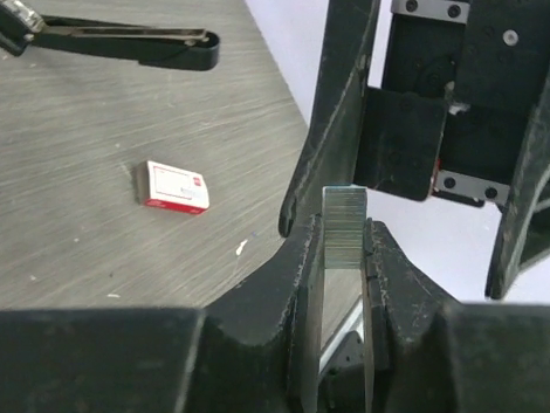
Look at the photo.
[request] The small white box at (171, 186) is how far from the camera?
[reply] roughly 46.2 centimeters
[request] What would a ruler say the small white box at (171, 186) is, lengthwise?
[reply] roughly 6.9 centimeters
